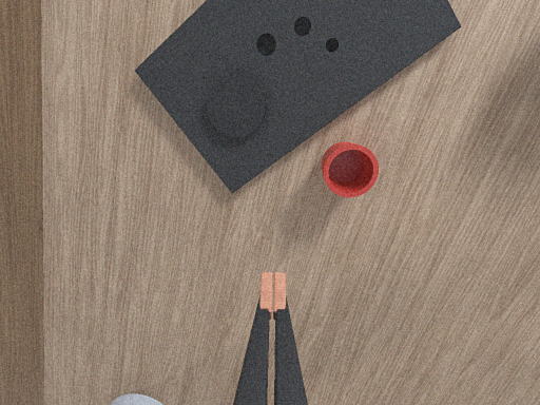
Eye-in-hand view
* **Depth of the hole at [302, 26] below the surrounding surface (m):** 0.006
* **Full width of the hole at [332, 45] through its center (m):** 0.010
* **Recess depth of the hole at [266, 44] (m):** 0.007
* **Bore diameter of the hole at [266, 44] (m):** 0.016
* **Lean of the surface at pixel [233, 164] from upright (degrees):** 90
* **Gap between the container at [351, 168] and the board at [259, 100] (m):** 0.018
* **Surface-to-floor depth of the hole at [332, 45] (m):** 0.006
